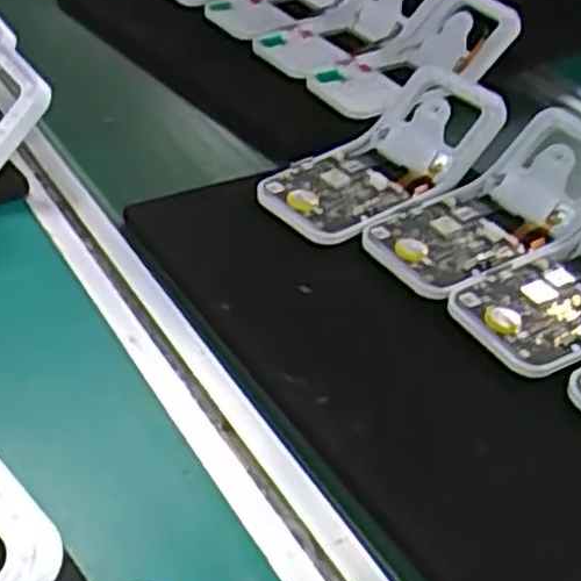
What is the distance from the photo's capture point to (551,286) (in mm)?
511

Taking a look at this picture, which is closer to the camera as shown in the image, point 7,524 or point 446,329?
point 7,524

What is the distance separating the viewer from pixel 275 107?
2.400 ft

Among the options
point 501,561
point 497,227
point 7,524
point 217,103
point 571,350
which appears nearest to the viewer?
point 7,524

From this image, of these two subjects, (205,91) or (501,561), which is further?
(205,91)

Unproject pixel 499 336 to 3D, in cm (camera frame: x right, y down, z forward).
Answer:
(11.3, 2.5, 47.4)

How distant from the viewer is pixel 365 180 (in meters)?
0.576

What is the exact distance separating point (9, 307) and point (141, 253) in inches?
3.33

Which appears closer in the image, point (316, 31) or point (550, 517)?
point (550, 517)

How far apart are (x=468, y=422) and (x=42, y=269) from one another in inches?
9.97

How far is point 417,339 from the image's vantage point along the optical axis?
0.479m

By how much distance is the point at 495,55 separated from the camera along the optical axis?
718 millimetres

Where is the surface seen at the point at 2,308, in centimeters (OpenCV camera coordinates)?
(-16.0, 1.0, 47.7)

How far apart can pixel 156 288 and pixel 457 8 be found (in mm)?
414

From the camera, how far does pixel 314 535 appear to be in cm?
38.6

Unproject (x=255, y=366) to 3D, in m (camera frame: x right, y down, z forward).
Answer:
(-0.018, 0.039, 0.446)

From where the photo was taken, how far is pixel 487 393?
453 millimetres

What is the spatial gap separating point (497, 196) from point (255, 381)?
9.33 inches

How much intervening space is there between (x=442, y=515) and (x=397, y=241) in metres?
0.188

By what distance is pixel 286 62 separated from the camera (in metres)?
0.742

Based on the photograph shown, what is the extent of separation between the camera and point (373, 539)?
38.2cm

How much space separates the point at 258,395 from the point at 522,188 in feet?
0.812

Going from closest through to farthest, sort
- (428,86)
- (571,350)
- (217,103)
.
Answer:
1. (571,350)
2. (428,86)
3. (217,103)
